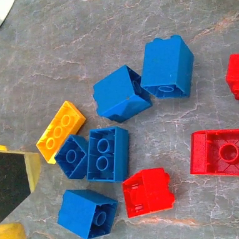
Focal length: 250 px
1. By how much should the gripper move forward to bring its tips level with the red brick at (148, 192) in mm? A rough figure will do. Format: JSON
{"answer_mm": 75}
